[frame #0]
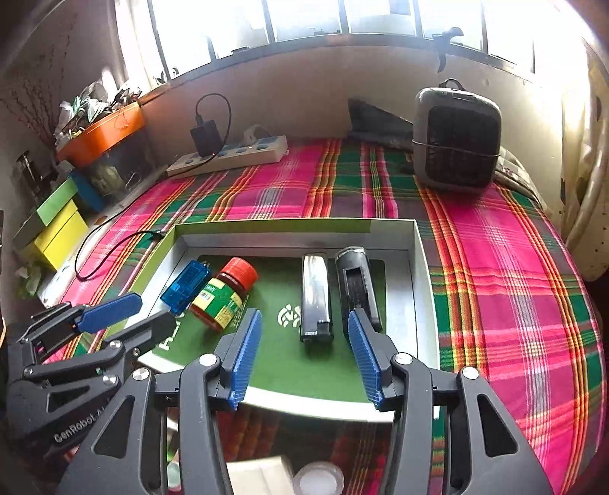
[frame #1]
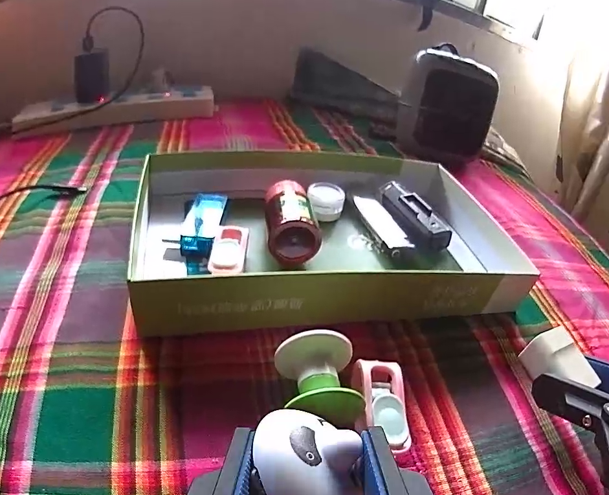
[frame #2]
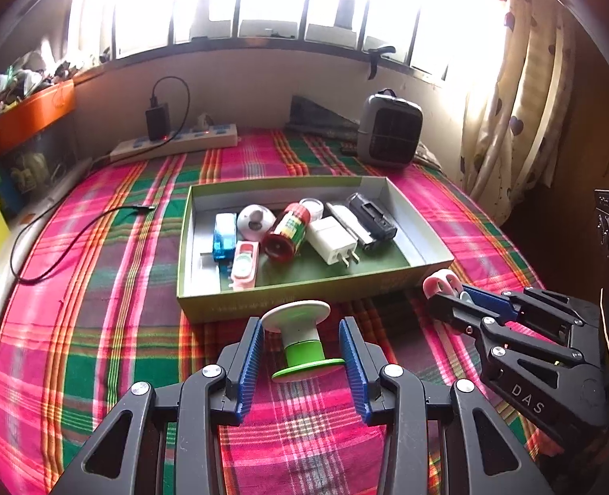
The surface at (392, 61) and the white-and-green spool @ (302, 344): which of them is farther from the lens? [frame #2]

Given the surface at (392, 61) and the white-and-green spool @ (302, 344), the farther one from the lens is the surface at (392, 61).

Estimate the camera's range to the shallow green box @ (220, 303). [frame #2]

The shallow green box @ (220, 303) sits 15.6 cm from the camera.

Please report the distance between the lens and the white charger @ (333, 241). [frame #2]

The white charger @ (333, 241) is at a depth of 22.2 cm.

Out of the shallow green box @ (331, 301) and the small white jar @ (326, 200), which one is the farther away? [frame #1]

Of the shallow green box @ (331, 301) and the small white jar @ (326, 200), the one with the larger depth is the small white jar.

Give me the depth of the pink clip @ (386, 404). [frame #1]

In camera coordinates, the pink clip @ (386, 404) has a depth of 14.8 cm.

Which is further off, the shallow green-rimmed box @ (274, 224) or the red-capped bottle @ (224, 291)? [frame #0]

Between the shallow green-rimmed box @ (274, 224) and the red-capped bottle @ (224, 291), the more distant from the lens is the shallow green-rimmed box.

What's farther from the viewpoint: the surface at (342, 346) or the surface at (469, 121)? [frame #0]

Of the pair the surface at (342, 346) and the surface at (469, 121), the one farther out is the surface at (469, 121).

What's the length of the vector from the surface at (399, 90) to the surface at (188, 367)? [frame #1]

A straight line from the surface at (399, 90) to the surface at (188, 367) would be 57.3 cm long.

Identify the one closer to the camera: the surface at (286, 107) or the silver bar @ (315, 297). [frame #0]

The nearer to the camera, of the surface at (286, 107) and the silver bar @ (315, 297), is the silver bar @ (315, 297).

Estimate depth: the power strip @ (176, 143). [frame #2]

Seen from the camera, the power strip @ (176, 143) lies at a depth of 37.6 cm.

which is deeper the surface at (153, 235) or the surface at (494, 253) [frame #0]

Comparing how far the surface at (153, 235) and the surface at (494, 253) are from the camera, the farther is the surface at (153, 235).

